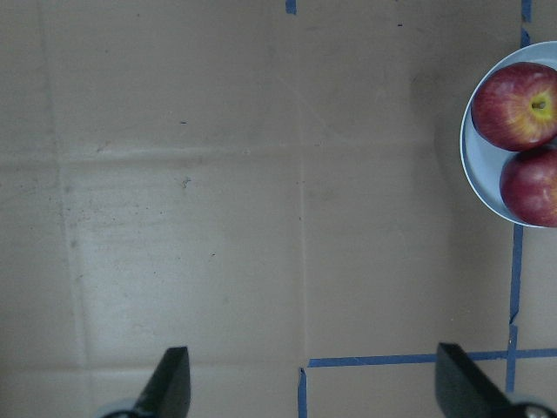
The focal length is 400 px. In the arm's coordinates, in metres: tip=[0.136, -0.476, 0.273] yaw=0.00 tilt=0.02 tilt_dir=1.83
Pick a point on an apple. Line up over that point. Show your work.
Apple: pixel (515, 100)
Going straight down, the gripper lands at: (293, 244)
Error right in the image ≈ 0.191 m
Error up in the image ≈ 0.134 m
Image right, in the arm's axes = (cos(yaw), sin(yaw)) = (cos(0.00), sin(0.00)) = (1.000, 0.000)
Image up, in the arm's axes = (-sin(yaw), cos(yaw)) = (0.000, 1.000)
Move = error right * image right + error up * image up = 0.191 * (1.000, 0.000) + 0.134 * (0.000, 1.000) = (0.191, 0.134) m
Goal = tip + move = (0.136, -0.476) + (0.191, 0.134) = (0.327, -0.342) m
Length of the move = sqrt(0.191^2 + 0.134^2) = 0.233 m
Lined up already (within 0.02 m)? 0.233 >= 0.02, so no
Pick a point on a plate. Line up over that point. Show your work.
Plate: pixel (484, 160)
Going straight down, the gripper lands at: (293, 244)
Error right in the image ≈ 0.195 m
Error up in the image ≈ 0.085 m
Image right, in the arm's axes = (cos(yaw), sin(yaw)) = (cos(0.00), sin(0.00)) = (1.000, 0.000)
Image up, in the arm's axes = (-sin(yaw), cos(yaw)) = (0.000, 1.000)
Move = error right * image right + error up * image up = 0.195 * (1.000, 0.000) + 0.085 * (0.000, 1.000) = (0.195, 0.085) m
Goal = tip + move = (0.136, -0.476) + (0.195, 0.085) = (0.331, -0.391) m
Length of the move = sqrt(0.195^2 + 0.085^2) = 0.213 m
Lined up already (within 0.02 m)? 0.213 >= 0.02, so no
